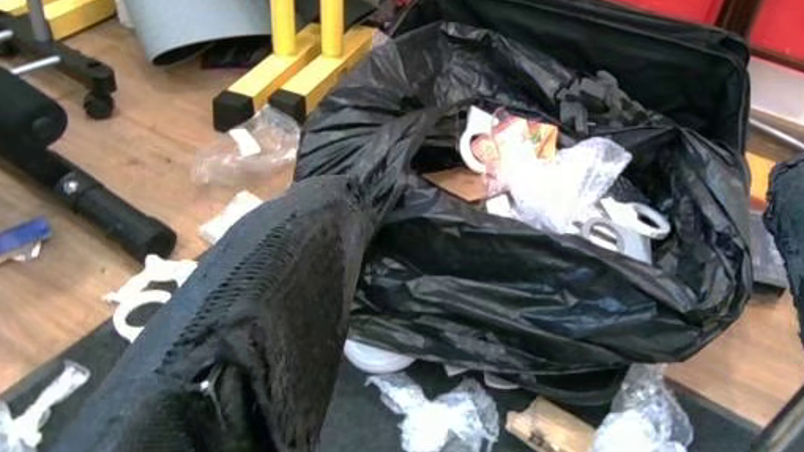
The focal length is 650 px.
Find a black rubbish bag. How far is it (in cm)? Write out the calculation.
Location: (464, 287)
Endpoints: (303, 131), (748, 241)
Apparent size = √((748 − 303)² + (241 − 131)²) = 458 px
Actual size ≈ 50.0 cm
Distance = focal length × actual size ÷ apparent size = 650 × 50.0 ÷ 458 = 71.0 cm
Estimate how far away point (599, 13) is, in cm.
89.9
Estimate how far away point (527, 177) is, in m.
0.78
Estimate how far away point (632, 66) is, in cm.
91.6
